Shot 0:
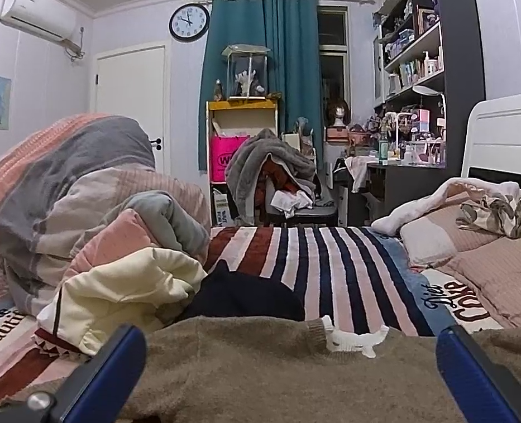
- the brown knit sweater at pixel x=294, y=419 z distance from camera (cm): 37.6
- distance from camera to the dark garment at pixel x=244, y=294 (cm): 56.6
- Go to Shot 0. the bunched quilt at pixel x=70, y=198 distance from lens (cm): 67.7
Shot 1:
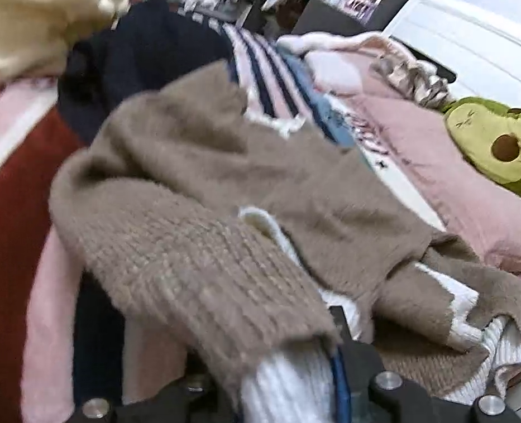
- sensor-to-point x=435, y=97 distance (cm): 90.1
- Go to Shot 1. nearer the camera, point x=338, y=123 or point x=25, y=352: point x=25, y=352
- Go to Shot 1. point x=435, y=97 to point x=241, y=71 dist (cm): 57.8
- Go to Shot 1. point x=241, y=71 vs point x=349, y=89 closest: point x=241, y=71
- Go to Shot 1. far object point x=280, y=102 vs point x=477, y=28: point x=477, y=28
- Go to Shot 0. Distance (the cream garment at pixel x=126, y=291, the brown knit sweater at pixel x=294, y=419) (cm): 33.1
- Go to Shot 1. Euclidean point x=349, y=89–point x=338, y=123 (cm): 27.0
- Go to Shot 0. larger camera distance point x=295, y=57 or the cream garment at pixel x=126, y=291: point x=295, y=57
